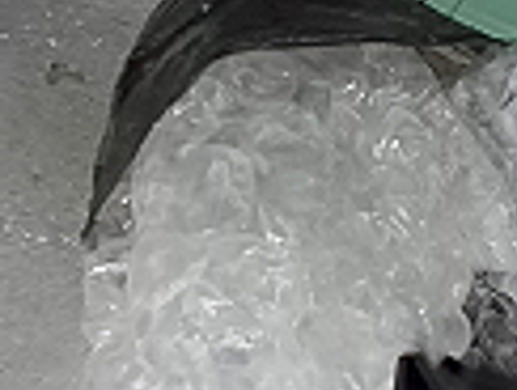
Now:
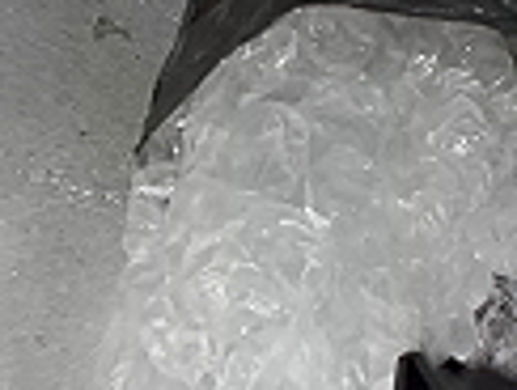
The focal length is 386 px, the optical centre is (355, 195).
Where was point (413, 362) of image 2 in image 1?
on the gripper
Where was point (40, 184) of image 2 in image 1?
out of view
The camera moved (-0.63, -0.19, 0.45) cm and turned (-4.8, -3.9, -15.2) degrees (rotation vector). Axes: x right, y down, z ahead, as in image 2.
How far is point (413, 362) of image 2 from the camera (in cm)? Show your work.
Match in image 1: it moves with the camera, so can't triangulate
Depth ≈ 10.5 cm
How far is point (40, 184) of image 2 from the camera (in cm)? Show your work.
Match in image 1: out of view, so can't triangulate
Depth ≈ 39.6 cm
